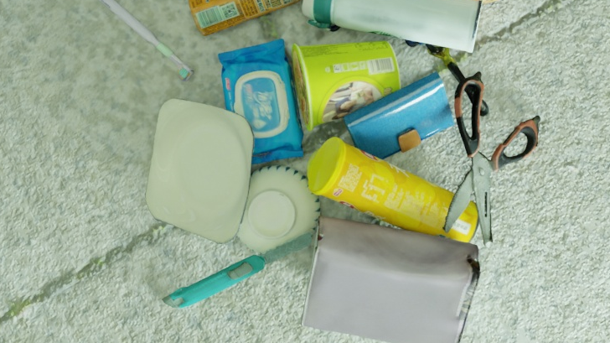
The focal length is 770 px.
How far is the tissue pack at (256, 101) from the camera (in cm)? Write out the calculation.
Edge pixels: (250, 46), (271, 161)
True span across the view: about 15.1 cm
Span in pixels = sqrt((271 - 250)^2 + (161 - 46)^2) = 117 px
Distance = focal length * true span / span in pixels = 770 * 15.1 / 117 = 99.4 cm
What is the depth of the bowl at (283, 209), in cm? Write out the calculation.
Edge pixels: (265, 166), (265, 252)
True span across the view: about 10.9 cm
Span in pixels = 252 - 166 = 86 px
Distance = focal length * true span / span in pixels = 770 * 10.9 / 86 = 97.6 cm
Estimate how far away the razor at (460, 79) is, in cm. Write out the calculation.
Edge pixels: (429, 44), (487, 114)
True span across the view: about 12.0 cm
Span in pixels = sqrt((487 - 429)^2 + (114 - 44)^2) = 91 px
Distance = focal length * true span / span in pixels = 770 * 12.0 / 91 = 101.5 cm
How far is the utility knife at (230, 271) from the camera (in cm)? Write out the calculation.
Edge pixels: (167, 305), (312, 238)
True span across the view: about 19.9 cm
Span in pixels = sqrt((312 - 167)^2 + (305 - 238)^2) = 160 px
Distance = focal length * true span / span in pixels = 770 * 19.9 / 160 = 95.8 cm
